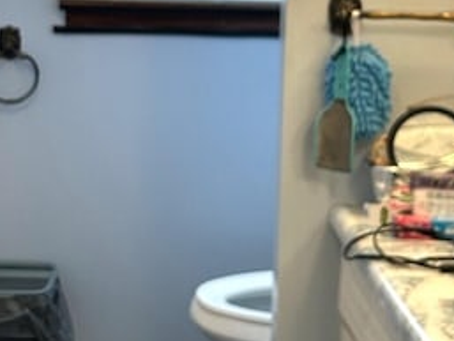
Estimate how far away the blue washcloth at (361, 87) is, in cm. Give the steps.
Edges: (357, 42), (357, 145)
Real size ~ 18.9 cm
Apparent size = 145 - 42 = 103 px
Focal length ~ 1170 px
Depth = focal length * real size / apparent size = 1170 * 18.9 / 103 = 214.7 cm
